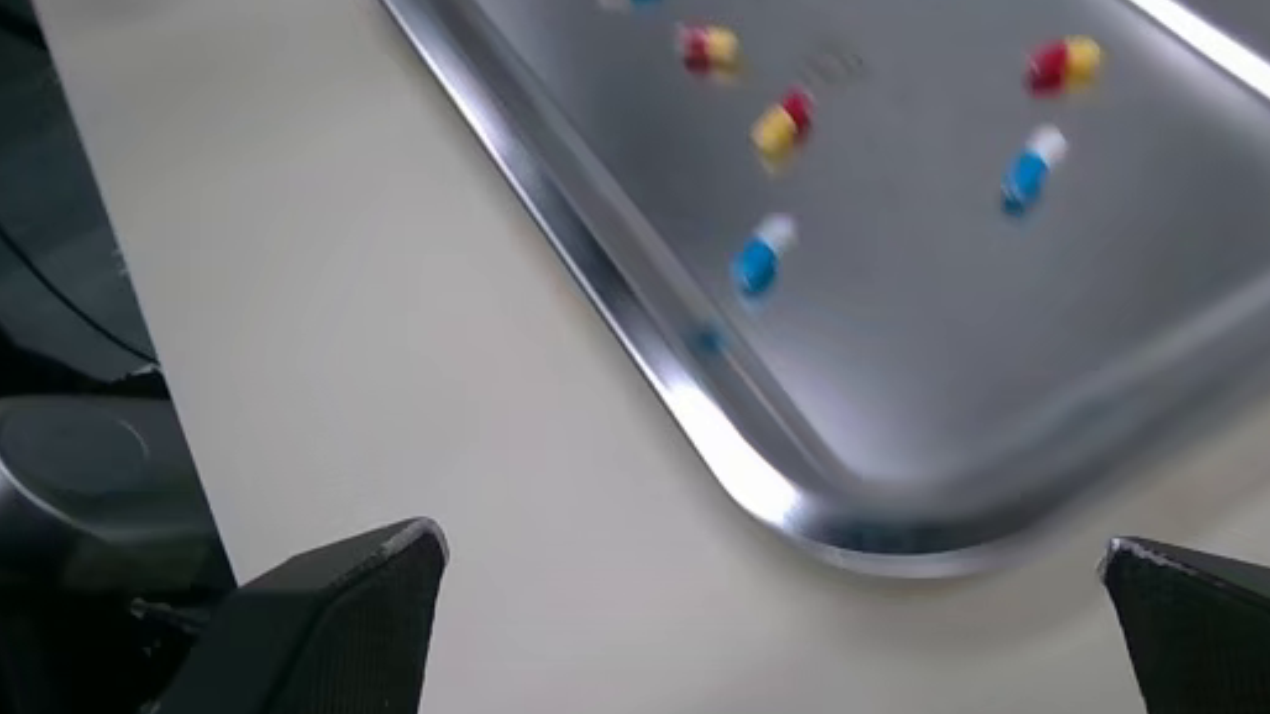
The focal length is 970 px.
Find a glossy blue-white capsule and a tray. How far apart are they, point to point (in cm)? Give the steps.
Glossy blue-white capsule: pixel (1046, 144), depth ≈ 24.2 cm
Tray: pixel (954, 364), depth ≈ 22.5 cm
Offset across the image ≈ 6.5 cm
Depth offset = 24.2 - 22.5 = 1.7 cm
Distance = √(offset across the image² + depth offset²) = √(6.5² + 1.7²) = 6.7 cm
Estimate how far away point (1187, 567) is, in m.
0.090
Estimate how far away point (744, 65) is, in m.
0.281
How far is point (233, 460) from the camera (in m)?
0.248
